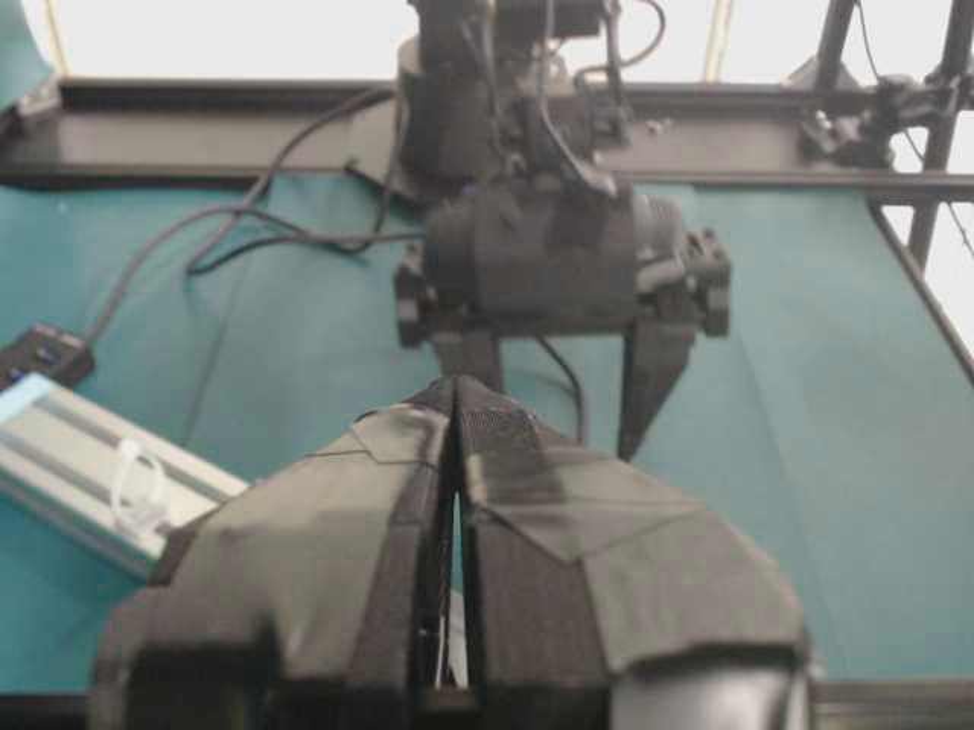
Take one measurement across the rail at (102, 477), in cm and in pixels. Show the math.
Physical span ≈ 6.7 cm
Opposite edges: (72, 536), (131, 423)
Apparent span = √((131 - 72)² + (536 - 423)²) = 127 px
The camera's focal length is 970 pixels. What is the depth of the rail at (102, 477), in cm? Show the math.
Distance from the camera = focal length · physical span / apparent span = 970 · 6.7 / 127 = 51.2 cm
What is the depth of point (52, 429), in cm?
52.3
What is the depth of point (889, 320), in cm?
65.0
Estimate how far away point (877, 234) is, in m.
0.734
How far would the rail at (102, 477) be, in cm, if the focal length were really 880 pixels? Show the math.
Distance from the camera = focal length · physical span / apparent span = 880 · 6.7 / 127 = 46.4 cm
